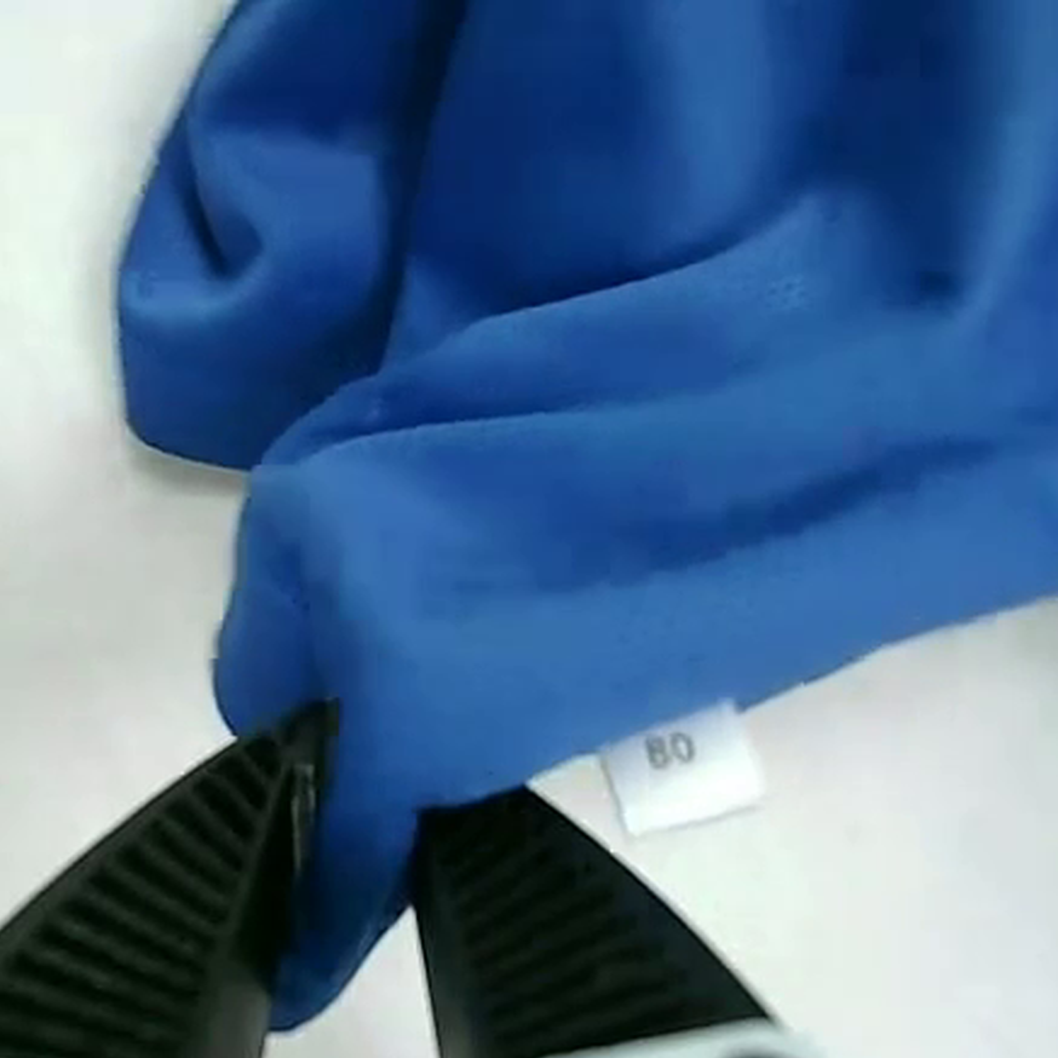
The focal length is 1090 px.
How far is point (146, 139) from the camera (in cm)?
18.4
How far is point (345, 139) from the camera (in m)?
0.166
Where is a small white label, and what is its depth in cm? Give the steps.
Position in the image: (679, 763)
Opposite edges: (614, 798), (753, 748)
Size in the image = √((753 - 614)² + (798 - 748)²) = 148 px
Actual size ≈ 2.6 cm
Depth = focal length × actual size / size in the image = 1090 × 2.6 / 148 = 19.1 cm
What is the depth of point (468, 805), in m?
0.118
